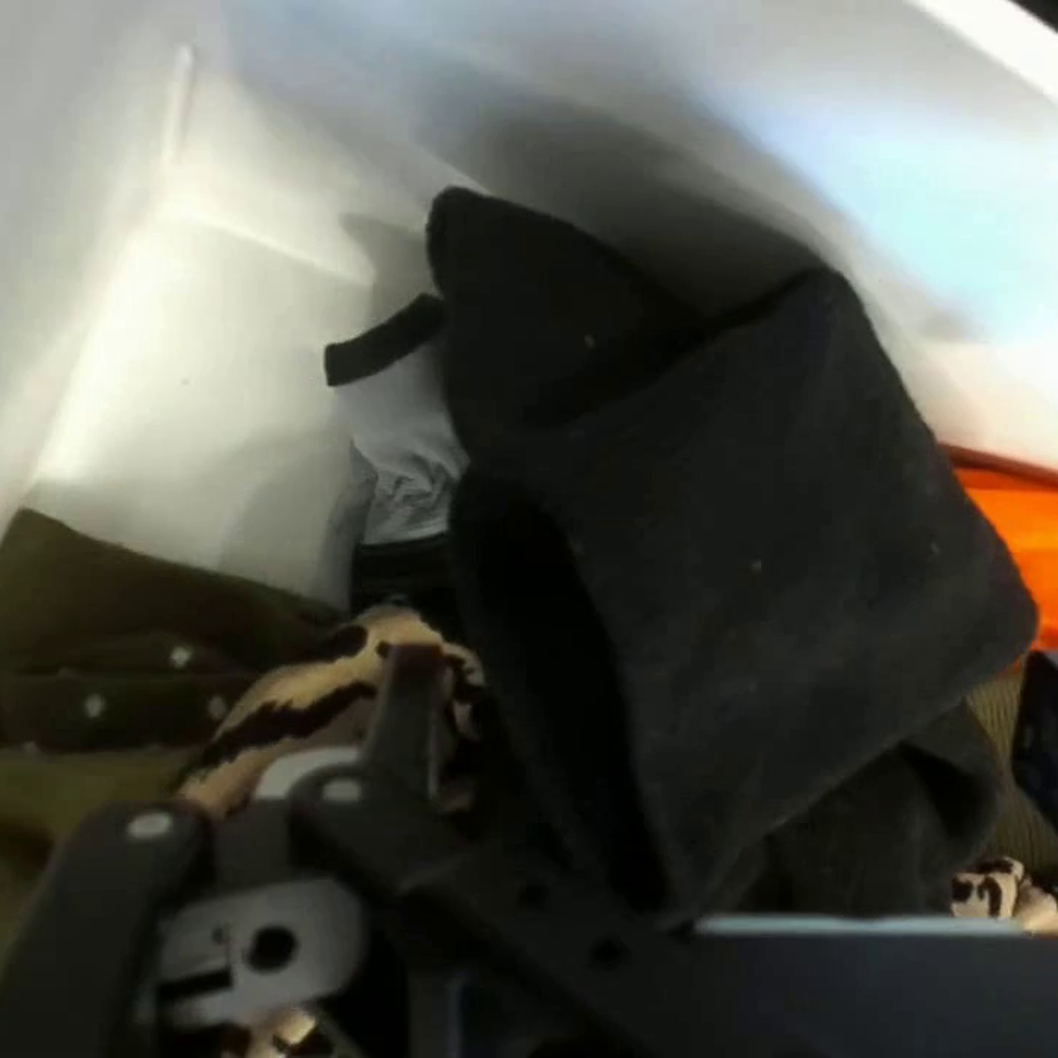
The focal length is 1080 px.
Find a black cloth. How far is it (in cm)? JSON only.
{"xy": [725, 541], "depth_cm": 14.4}
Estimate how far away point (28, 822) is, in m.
0.17
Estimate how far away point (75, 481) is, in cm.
20.3
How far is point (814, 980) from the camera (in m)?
0.09
